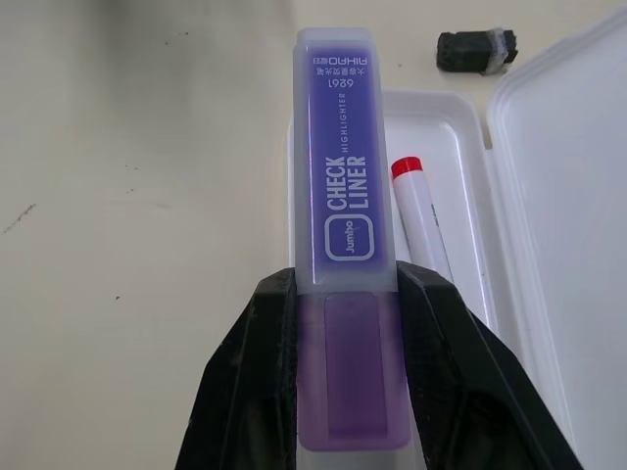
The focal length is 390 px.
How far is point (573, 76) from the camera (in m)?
0.154
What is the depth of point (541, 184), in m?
0.158
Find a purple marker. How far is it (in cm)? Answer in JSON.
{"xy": [354, 405], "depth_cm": 8.6}
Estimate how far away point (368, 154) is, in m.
0.097
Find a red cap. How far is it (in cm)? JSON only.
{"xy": [409, 164], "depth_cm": 17.1}
